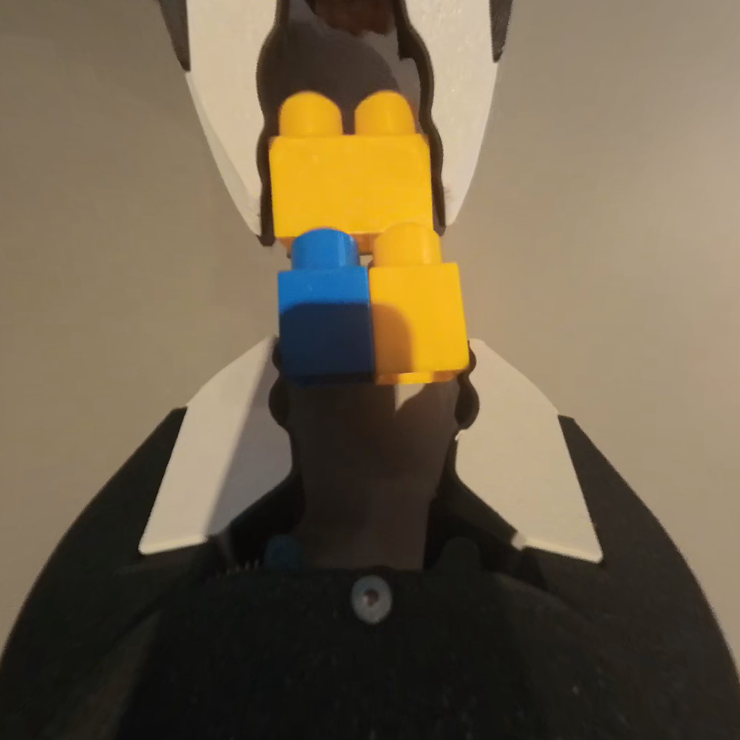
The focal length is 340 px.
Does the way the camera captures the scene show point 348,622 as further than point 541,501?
No

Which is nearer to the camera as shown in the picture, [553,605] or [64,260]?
[553,605]

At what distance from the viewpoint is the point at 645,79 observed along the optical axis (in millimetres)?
190

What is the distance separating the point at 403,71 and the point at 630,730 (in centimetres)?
25.8

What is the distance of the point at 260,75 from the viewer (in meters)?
0.117

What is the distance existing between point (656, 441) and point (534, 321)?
0.245ft

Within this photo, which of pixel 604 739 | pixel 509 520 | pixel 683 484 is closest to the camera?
pixel 604 739

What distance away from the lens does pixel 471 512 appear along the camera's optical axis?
68 millimetres

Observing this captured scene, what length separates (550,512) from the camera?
6.6 centimetres

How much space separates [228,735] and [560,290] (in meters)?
0.185

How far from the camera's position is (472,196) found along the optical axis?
17.4 centimetres

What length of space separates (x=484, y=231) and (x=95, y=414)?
0.654ft

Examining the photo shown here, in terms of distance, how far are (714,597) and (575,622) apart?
155 mm

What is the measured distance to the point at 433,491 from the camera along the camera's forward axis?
0.145 metres

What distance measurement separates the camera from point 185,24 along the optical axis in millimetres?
104

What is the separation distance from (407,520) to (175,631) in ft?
0.356

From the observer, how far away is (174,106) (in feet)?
0.596

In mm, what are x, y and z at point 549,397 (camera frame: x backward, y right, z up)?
(-154, 82, -12)

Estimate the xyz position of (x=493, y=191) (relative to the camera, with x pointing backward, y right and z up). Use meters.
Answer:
(-0.175, 0.065, 0.093)

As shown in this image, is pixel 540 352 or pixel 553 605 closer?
pixel 553 605

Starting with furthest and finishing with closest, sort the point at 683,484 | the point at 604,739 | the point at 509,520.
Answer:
the point at 683,484, the point at 509,520, the point at 604,739

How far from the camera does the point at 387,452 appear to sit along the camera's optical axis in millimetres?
148

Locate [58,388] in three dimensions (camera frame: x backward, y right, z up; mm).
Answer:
(-151, -136, -8)
